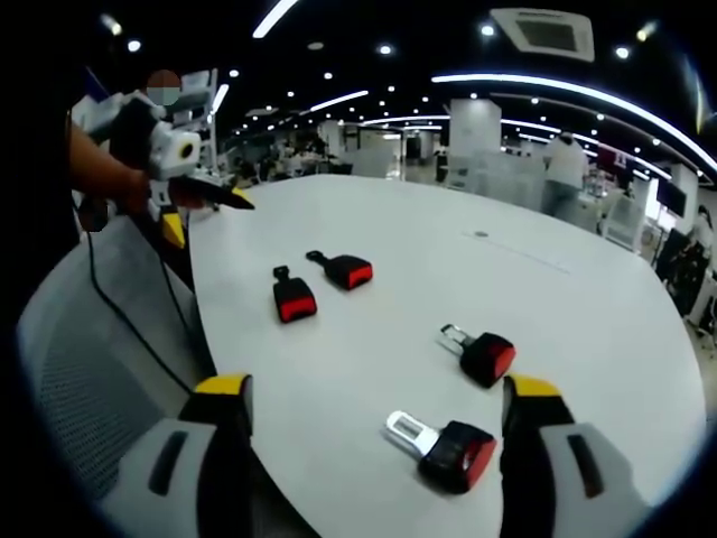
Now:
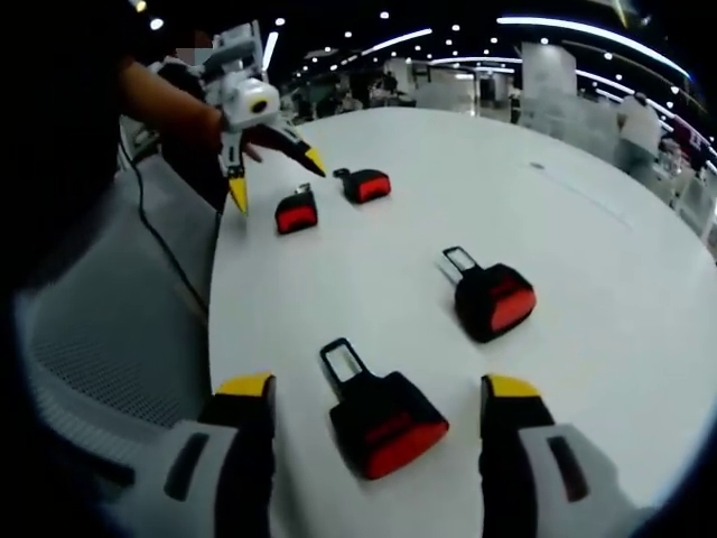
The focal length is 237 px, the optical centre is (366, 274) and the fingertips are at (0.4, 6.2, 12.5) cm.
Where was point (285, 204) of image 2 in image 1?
[281, 293]
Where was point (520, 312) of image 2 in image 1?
[508, 363]
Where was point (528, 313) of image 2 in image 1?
[512, 361]
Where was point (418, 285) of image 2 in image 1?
[428, 358]
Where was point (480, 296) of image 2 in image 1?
[481, 357]
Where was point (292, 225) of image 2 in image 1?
[294, 315]
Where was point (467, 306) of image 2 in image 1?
[472, 366]
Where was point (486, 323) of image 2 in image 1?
[492, 374]
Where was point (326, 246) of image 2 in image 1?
[333, 333]
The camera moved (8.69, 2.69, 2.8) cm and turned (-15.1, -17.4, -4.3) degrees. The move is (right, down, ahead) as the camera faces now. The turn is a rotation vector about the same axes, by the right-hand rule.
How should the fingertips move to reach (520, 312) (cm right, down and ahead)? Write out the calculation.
Same point in image 1: (508, 363)
Lens distortion: too large to triangulate
Depth by eye: about 13.2 cm
Right of the camera: about 10.2 cm
Down from the camera: about 2.5 cm
From the fingertips = (right, down, depth) - fingertips = (10.2, 2.5, 13.2) - (0.4, 6.2, 12.5) = (9.8, -3.7, 0.7) cm
Between the fingers? no
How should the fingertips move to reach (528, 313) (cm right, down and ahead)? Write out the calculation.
Same point in image 1: (512, 361)
Lens distortion: too large to triangulate
Depth by eye: about 13.7 cm
Right of the camera: about 11.4 cm
Down from the camera: about 2.7 cm
From the fingertips = (right, down, depth) - fingertips = (11.4, 2.7, 13.7) - (0.4, 6.2, 12.5) = (11.0, -3.5, 1.2) cm
Between the fingers? no
